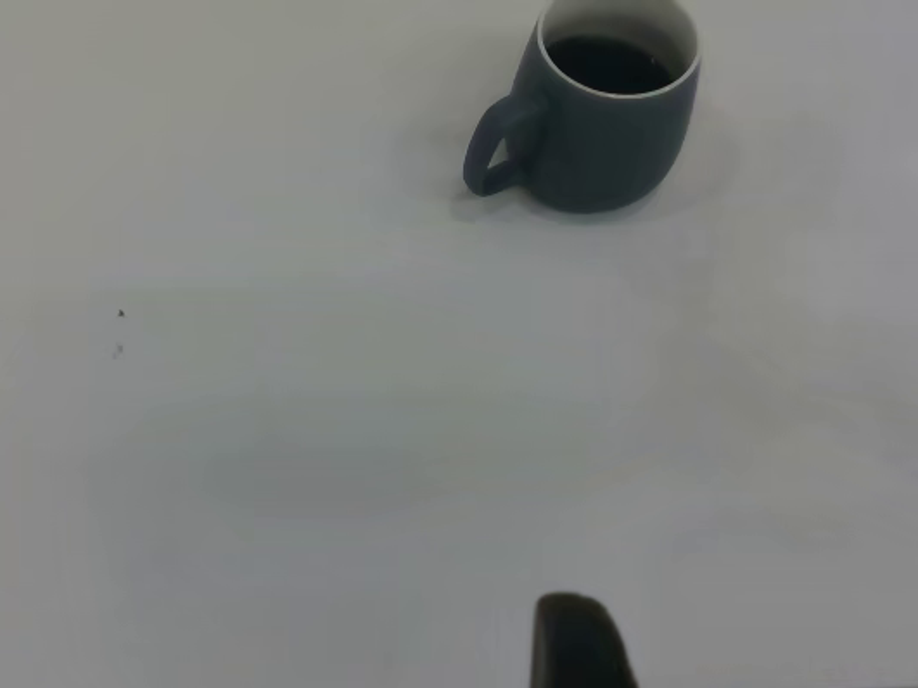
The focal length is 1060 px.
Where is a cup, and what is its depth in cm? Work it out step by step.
Position in the image: (593, 116)
Endpoints: (514, 86), (689, 118)
Size in the image = sqrt((689 - 514)^2 + (118 - 86)^2) = 178 px
True size: about 8.8 cm
Distance = focal length * true size / size in the image = 1060 * 8.8 / 178 = 52.4 cm
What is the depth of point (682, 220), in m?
0.57
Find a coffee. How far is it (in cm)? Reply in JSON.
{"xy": [609, 64], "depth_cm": 55.5}
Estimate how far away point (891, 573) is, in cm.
48.6
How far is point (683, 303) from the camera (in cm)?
54.9
